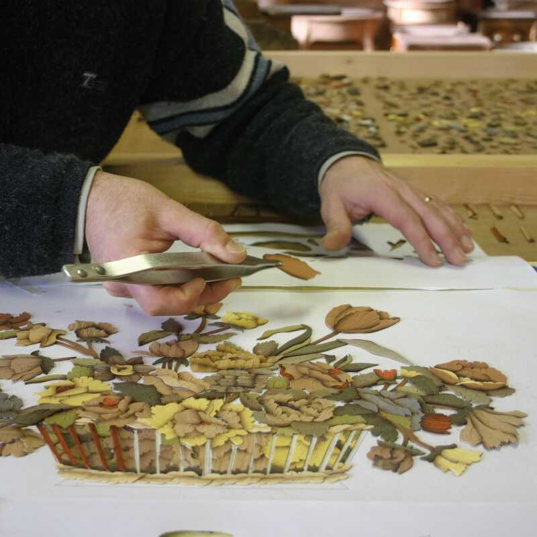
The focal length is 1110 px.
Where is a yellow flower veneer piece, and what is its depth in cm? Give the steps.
Pixel: (456, 460)
Edge pixels: (434, 463), (482, 454)
Apparent size = √((482 − 434)² + (463 − 454)²) = 49 px
Real size ≈ 3.4 cm
Depth = focal length × real size ÷ apparent size = 1110 × 3.4 ÷ 49 = 77.0 cm
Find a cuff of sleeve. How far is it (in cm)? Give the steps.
Pixel: (83, 210)
Edge pixels: (77, 260), (92, 166)
Apparent size = √((92 − 77)² + (260 − 166)²) = 95 px
Real size ≈ 8.2 cm
Depth = focal length × real size ÷ apparent size = 1110 × 8.2 ÷ 95 = 95.8 cm
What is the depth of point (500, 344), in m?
0.932
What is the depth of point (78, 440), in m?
0.792
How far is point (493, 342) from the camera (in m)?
0.935
